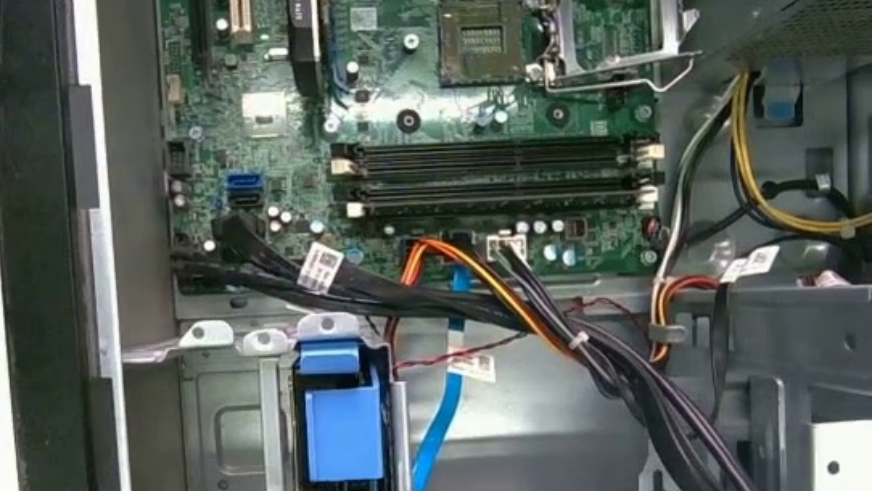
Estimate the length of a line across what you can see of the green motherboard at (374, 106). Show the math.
Real span ≈ 24.4 cm
Edge pixels: (164, 106), (654, 106)
Span in pixels = 654 - 164 = 490 px
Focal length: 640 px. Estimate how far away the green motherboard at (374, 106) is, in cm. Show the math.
Depth = focal length × real span / span in pixels = 640 × 24.4 / 490 = 31.9 cm
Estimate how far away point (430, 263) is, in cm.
30.8
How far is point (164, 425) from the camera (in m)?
0.296
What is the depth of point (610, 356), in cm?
26.8
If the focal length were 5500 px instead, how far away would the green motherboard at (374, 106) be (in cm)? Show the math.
Depth = focal length × real span / span in pixels = 5500 × 24.4 / 490 = 273.9 cm
